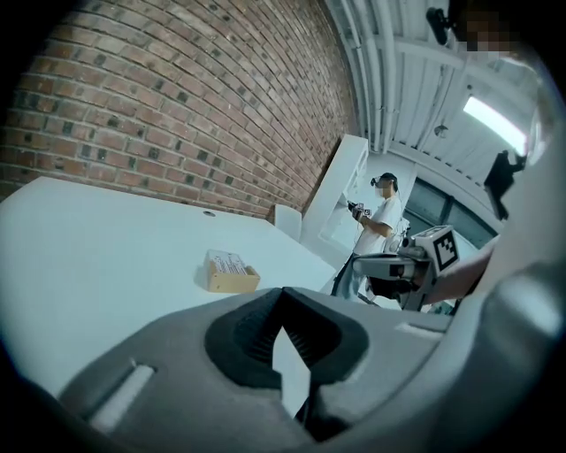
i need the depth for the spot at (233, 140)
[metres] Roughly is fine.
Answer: approximately 0.57 m
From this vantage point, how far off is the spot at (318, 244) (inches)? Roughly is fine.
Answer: approximately 52 in
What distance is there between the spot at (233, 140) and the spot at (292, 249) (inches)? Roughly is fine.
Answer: approximately 24 in
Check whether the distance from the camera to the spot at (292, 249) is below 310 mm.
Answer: no
